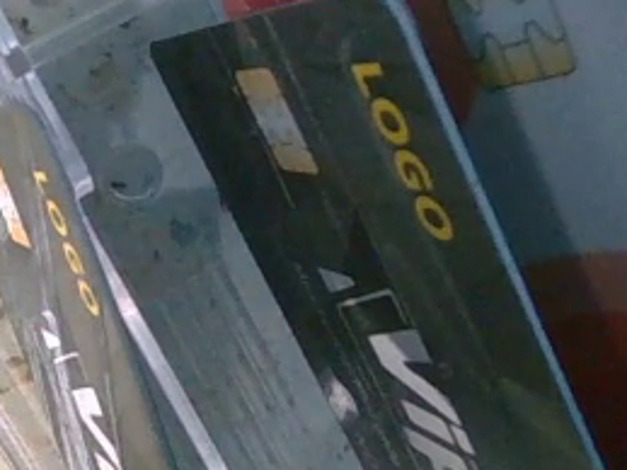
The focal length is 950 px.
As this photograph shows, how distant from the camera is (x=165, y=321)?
14.2 cm

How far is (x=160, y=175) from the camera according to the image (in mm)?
137

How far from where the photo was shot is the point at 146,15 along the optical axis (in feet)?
0.43

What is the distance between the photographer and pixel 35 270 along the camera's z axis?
0.13 metres

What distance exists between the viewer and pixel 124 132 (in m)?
0.13

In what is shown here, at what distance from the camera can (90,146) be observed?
0.13 meters

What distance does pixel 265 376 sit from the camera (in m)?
0.15

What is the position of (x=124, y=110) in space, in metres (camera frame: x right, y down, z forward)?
(-0.027, -0.018, 0.134)

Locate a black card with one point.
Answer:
(381, 250)

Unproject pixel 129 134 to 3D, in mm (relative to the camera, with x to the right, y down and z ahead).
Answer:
(-27, -15, 135)

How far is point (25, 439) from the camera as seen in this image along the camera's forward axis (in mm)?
140
